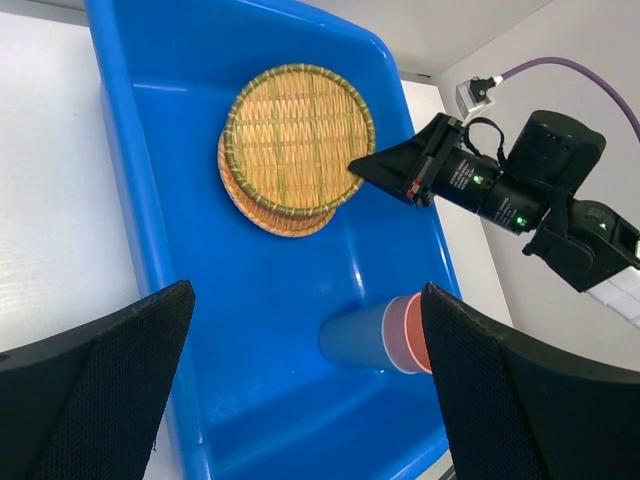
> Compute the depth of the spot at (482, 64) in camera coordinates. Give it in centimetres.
83.1
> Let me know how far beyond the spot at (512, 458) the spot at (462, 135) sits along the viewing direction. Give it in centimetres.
34.4
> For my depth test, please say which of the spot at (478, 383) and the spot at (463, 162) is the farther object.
spot at (463, 162)
